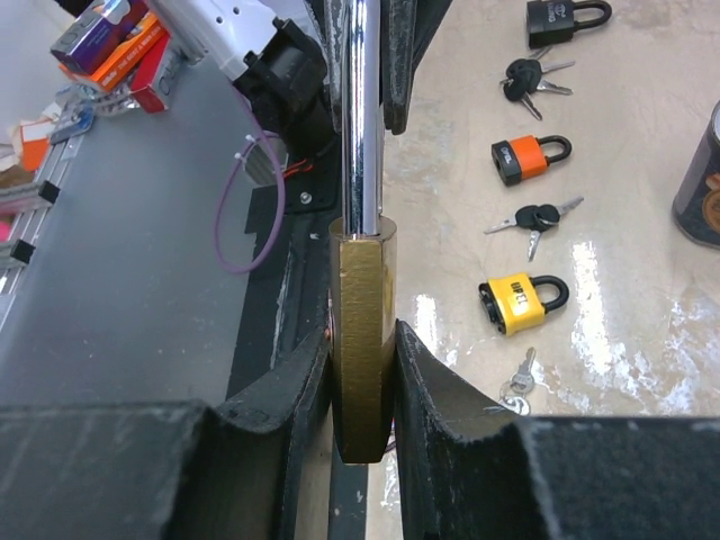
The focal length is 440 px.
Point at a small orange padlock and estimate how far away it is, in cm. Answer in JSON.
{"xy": [521, 160], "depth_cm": 42.4}
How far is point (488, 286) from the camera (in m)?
0.376
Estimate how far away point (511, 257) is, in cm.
41.0
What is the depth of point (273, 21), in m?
0.412
